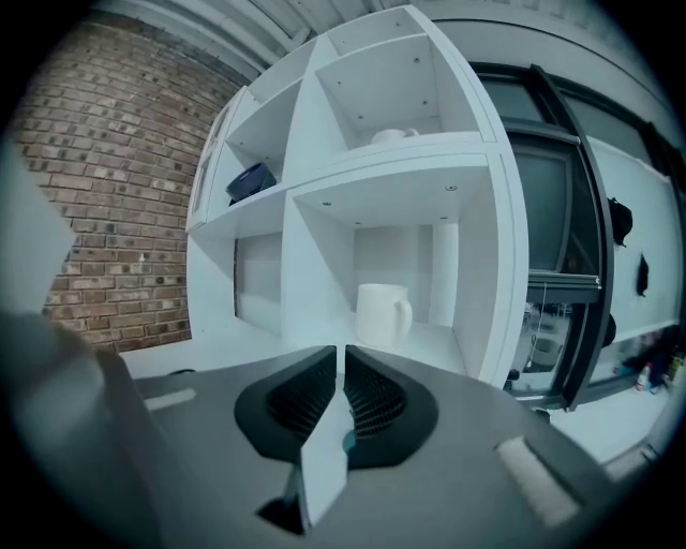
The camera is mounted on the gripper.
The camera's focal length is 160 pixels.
If you measured from the camera, how much farther would the point at (319, 232) be than the cup located at (383, 314), in mm?
Answer:
around 68 mm
If you measured from the camera, how much farther would the point at (252, 194) be than the point at (422, 361), in mm?
Answer:
around 224 mm
If you measured from the camera, how much farther would the point at (343, 316) be than the point at (486, 343), in mm?
Answer:
around 266 mm
